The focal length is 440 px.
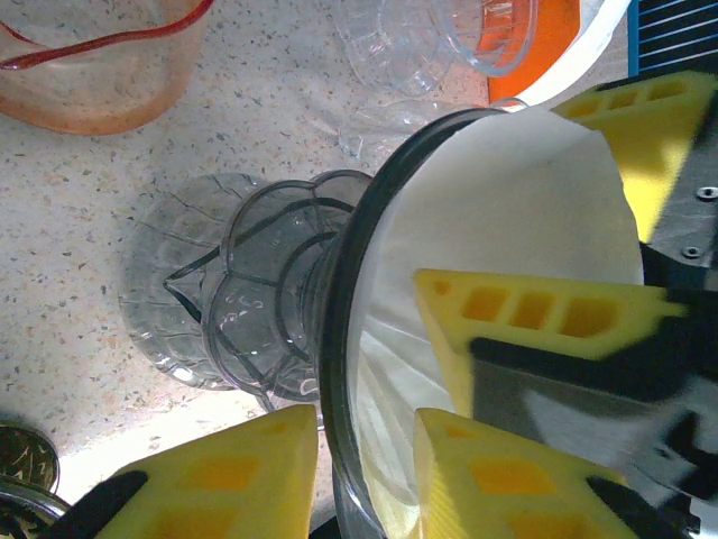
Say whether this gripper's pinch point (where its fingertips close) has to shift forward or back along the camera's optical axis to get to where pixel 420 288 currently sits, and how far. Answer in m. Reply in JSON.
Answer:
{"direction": "forward", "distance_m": 0.023}

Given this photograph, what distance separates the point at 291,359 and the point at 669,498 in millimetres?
109

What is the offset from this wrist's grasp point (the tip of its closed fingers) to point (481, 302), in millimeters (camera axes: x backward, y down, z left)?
(-12, -26, -28)

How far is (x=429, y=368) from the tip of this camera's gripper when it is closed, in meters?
0.03

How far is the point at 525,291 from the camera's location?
98 mm

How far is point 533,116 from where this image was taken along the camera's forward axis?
0.11m

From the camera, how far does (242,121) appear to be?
0.24 meters

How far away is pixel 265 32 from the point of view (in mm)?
246

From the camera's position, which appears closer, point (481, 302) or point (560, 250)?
point (481, 302)

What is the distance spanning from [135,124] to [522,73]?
11.40 inches

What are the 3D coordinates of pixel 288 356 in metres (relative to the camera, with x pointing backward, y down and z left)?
(-0.150, 0.030, 0.024)

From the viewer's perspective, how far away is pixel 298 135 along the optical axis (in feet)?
0.86

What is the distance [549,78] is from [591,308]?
0.32 metres

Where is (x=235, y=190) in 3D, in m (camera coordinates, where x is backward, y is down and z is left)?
(-0.237, -0.043, 0.067)

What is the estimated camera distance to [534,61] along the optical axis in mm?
338

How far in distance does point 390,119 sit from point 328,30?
0.07 m

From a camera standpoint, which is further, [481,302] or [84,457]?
[84,457]

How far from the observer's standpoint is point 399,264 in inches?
4.49

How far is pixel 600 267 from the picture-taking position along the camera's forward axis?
0.451 ft

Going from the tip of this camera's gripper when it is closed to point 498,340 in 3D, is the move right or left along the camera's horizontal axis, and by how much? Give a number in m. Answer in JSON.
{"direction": "right", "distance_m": 0.028}

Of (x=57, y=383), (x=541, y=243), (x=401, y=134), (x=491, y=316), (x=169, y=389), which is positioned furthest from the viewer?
(x=401, y=134)

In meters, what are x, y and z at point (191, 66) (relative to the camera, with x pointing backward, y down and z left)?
(-0.221, -0.103, 0.085)

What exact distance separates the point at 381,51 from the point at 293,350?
235 millimetres

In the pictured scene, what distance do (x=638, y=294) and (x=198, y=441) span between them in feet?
0.28

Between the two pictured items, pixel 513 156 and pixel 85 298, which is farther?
pixel 85 298

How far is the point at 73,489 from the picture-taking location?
199 mm

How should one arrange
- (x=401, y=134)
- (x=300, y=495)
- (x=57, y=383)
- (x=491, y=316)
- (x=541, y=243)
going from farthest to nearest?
(x=401, y=134), (x=57, y=383), (x=541, y=243), (x=491, y=316), (x=300, y=495)
